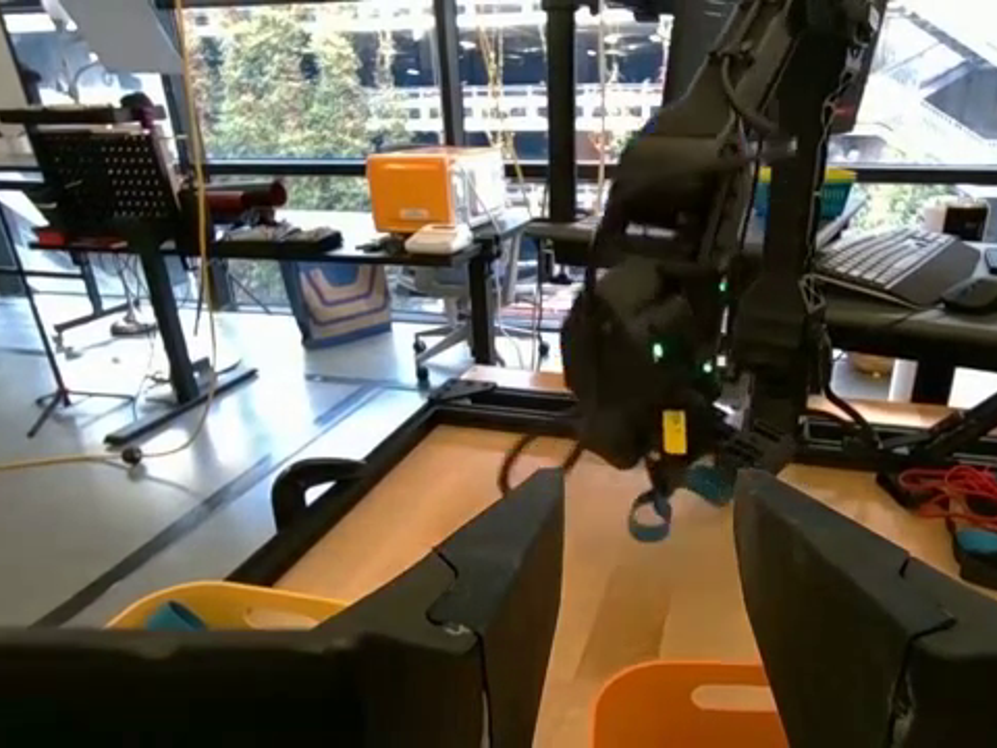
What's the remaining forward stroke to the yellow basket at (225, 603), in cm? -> I'd say 20.8 centimeters.
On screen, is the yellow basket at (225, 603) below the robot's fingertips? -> Yes.
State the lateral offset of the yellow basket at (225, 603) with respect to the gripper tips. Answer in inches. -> Around 8.5 inches left.
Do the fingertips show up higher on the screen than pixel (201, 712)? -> Yes.
